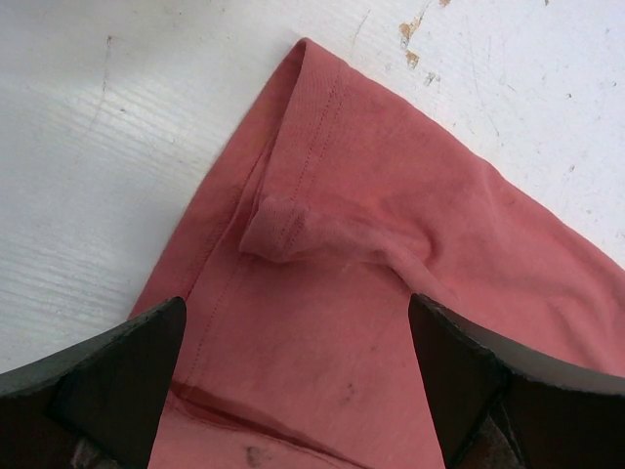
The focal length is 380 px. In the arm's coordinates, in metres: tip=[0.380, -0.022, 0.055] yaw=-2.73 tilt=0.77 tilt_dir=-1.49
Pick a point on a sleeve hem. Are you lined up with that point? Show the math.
Sleeve hem: pixel (294, 220)
Spot straight below the gripper: (274, 275)
Error right in the image ≈ 0.008 m
Error up in the image ≈ 0.028 m
Image right, in the arm's axes = (cos(yaw), sin(yaw)) = (cos(-2.73), sin(-2.73)) = (-0.916, -0.400)
Image up, in the arm's axes = (-sin(yaw), cos(yaw)) = (0.400, -0.916)
Move = error right · image right + error up · image up = 0.008 · (-0.916, -0.400) + 0.028 · (0.400, -0.916) = (0.004, -0.029) m
Goal = tip + move = (0.380, -0.022) + (0.004, -0.029) = (0.384, -0.051) m
Length of the move = √(0.004² + (-0.029)²) = 0.029 m
Lined up (within 0.02 m)? 0.029 ≥ 0.02, so no
